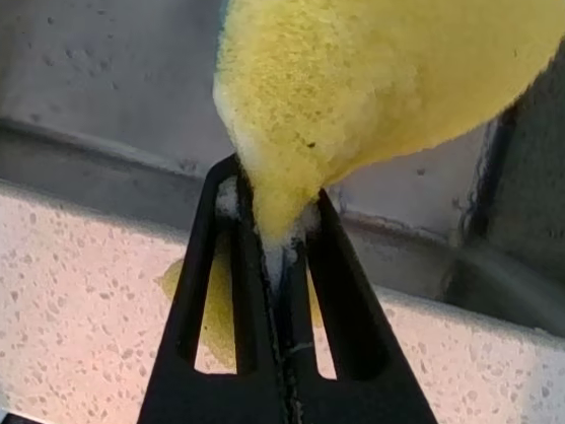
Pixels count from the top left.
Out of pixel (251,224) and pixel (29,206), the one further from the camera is pixel (29,206).
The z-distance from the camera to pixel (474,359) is 11.4 inches.
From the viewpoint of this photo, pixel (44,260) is 11.4 inches away.
